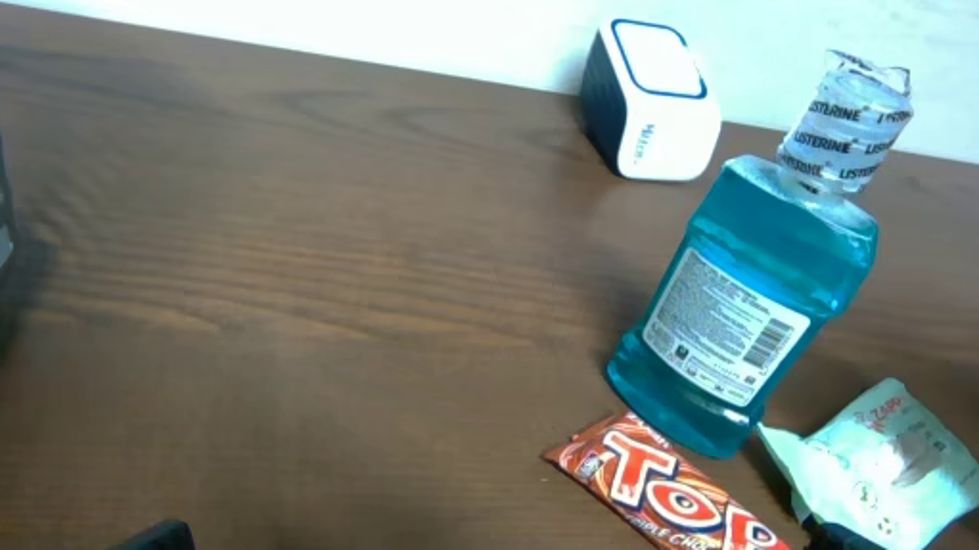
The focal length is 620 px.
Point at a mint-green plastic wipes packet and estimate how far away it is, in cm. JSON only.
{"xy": [887, 480], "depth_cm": 28.7}
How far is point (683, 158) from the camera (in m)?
0.498
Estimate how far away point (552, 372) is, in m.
0.325
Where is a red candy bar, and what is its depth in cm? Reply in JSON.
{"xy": [615, 458], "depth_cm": 27.3}
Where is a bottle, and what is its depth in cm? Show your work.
Pixel: (773, 259)
Edges: (704, 201), (853, 295)
Size in pixels = √((853 - 704)² + (295 - 201)²) = 176 px
True size ≈ 6.7 cm
Distance = focal length × true size / size in pixels = 620 × 6.7 / 176 = 23.6 cm
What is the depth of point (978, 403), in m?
0.392
